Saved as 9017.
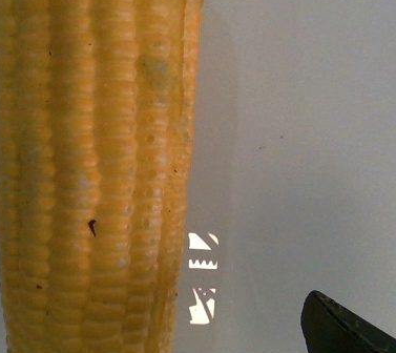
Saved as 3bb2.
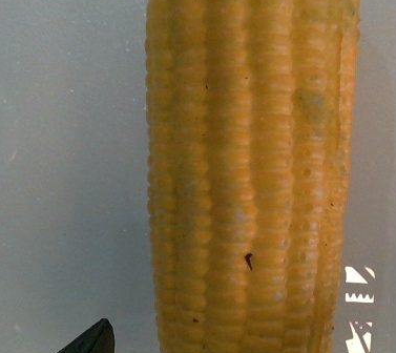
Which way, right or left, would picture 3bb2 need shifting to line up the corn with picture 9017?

Left.

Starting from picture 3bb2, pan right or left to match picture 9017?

Right.

